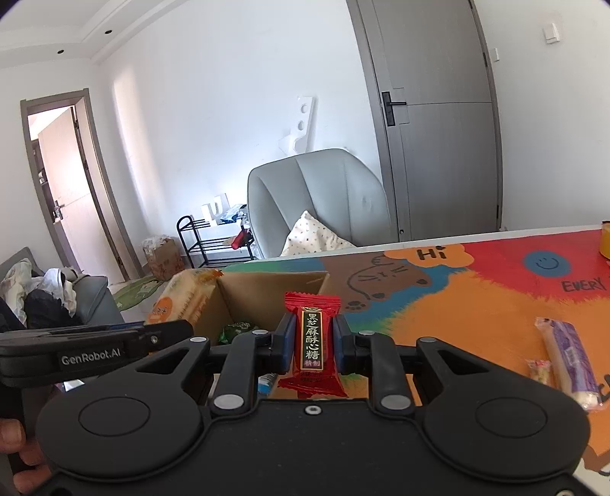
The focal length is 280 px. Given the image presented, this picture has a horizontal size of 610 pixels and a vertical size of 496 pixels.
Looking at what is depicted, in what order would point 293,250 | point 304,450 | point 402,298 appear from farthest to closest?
point 293,250 > point 402,298 > point 304,450

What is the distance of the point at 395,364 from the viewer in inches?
2.93

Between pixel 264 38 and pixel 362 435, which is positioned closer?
pixel 362 435

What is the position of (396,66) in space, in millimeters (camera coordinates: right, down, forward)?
(535, -1189, 1496)

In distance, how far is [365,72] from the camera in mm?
1556

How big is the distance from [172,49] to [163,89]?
0.361 meters

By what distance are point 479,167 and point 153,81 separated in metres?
2.639

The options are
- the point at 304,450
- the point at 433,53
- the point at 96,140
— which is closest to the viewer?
the point at 304,450

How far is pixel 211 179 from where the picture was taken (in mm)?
2120

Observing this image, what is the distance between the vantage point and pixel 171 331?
6.42 inches

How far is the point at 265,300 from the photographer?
1.101 feet

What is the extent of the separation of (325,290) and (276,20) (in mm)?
2048

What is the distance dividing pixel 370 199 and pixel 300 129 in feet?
3.492

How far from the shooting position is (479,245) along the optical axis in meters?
0.474

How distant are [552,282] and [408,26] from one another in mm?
1835

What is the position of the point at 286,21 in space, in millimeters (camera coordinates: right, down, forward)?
(-184, -1574, 1470)

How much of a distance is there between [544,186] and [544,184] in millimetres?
13

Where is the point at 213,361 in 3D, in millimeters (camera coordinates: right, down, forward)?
(-33, 36, 85)

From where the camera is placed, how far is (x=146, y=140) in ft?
6.803

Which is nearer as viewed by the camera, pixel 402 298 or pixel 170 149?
pixel 402 298

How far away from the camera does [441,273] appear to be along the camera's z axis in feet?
1.402

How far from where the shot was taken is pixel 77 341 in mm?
94

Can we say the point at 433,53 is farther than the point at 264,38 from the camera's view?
No
